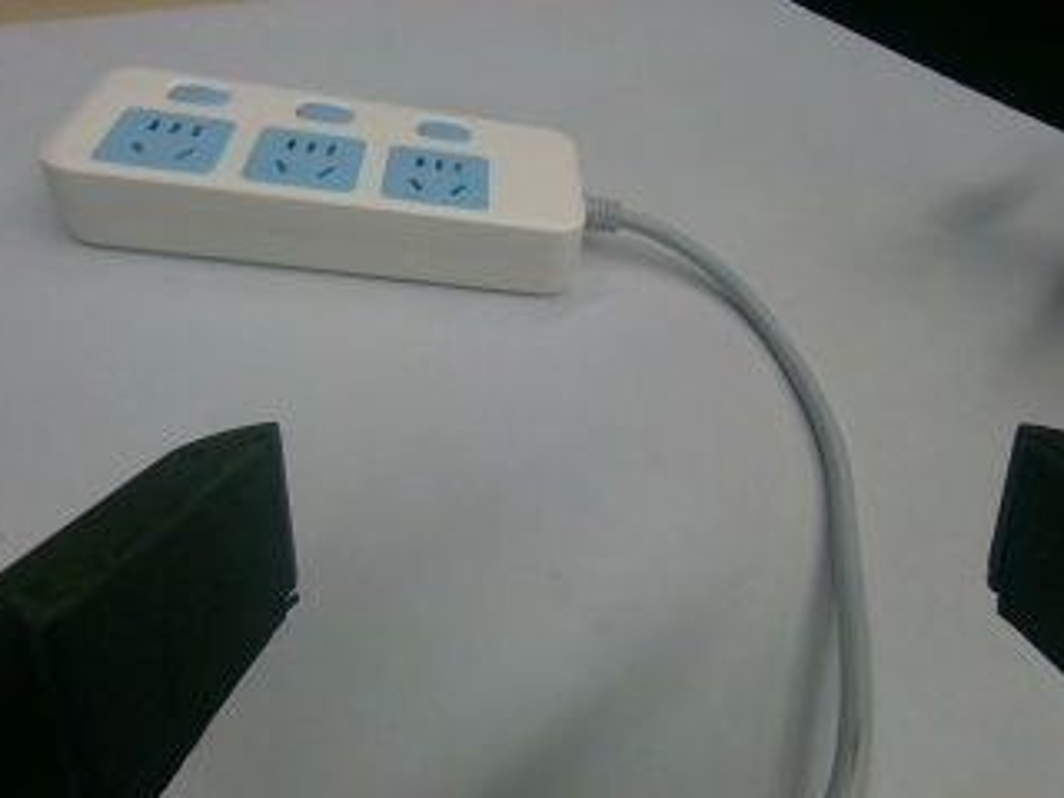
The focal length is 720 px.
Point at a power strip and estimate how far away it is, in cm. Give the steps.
Pixel: (211, 167)
Edge pixels: (45, 147), (583, 211)
Size in pixels = √((583 − 45)² + (211 − 147)²) = 542 px
Physical size ≈ 16.6 cm
Distance from the camera = focal length × physical size / size in pixels = 720 × 16.6 / 542 = 22.1 cm
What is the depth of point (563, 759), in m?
0.158
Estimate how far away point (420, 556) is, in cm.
18.4
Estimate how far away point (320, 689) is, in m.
0.158
